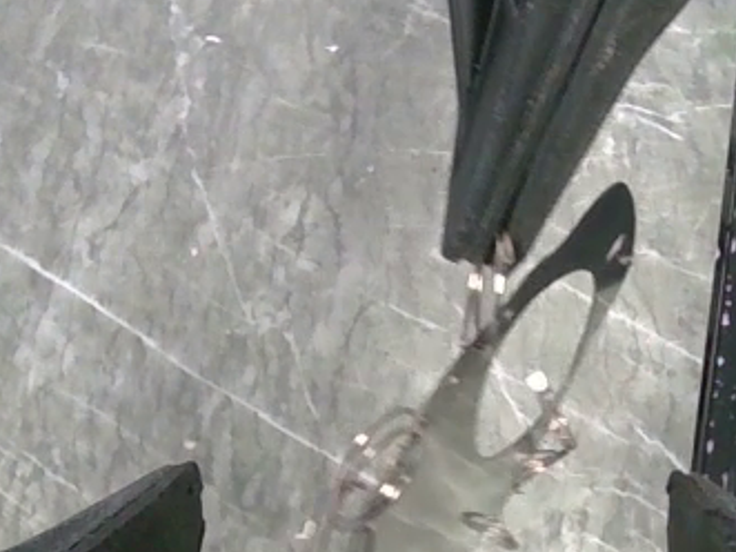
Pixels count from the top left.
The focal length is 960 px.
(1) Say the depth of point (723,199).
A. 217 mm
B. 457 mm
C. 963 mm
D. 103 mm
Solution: B.
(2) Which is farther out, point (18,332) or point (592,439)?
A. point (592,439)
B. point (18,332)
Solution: B.
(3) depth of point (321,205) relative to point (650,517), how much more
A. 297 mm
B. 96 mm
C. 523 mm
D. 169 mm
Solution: B.
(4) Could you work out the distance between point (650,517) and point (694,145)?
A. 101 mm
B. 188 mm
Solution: B.
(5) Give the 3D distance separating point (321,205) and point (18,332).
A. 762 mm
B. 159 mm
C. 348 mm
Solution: B.
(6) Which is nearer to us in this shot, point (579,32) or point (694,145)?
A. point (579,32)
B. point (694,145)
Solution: A.
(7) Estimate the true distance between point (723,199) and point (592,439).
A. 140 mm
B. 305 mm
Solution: A.
